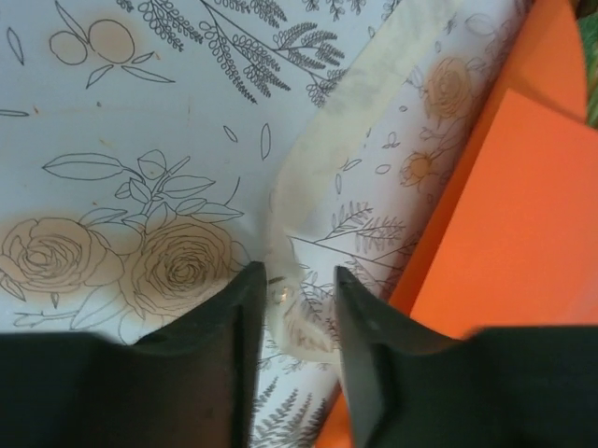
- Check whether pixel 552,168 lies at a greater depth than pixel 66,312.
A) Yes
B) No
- A) Yes
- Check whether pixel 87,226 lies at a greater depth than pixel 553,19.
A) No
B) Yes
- A) No
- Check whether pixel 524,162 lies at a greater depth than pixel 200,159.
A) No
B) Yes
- B) Yes
